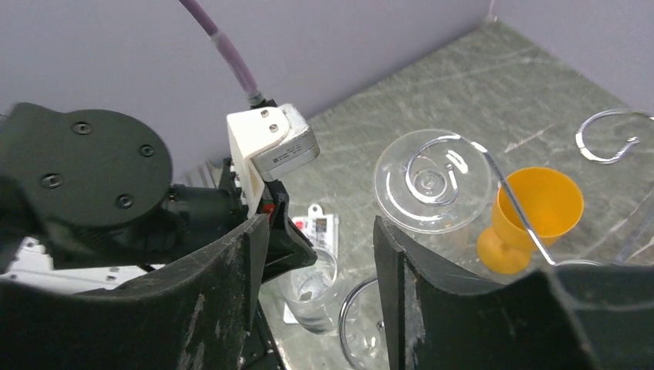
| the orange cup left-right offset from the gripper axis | Right: 10.1 inches |
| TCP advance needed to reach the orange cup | 6.3 inches |
